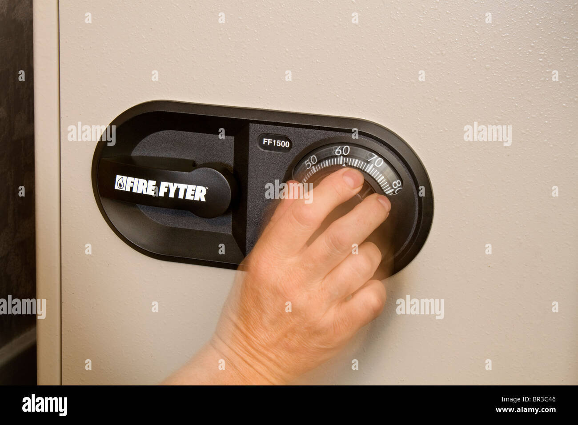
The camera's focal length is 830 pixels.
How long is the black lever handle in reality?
approximately 9.0 centimeters

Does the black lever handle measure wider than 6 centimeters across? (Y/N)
N

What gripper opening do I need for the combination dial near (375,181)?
approximately 8.4 centimeters

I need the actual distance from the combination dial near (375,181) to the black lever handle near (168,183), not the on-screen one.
approximately 13.3 centimeters

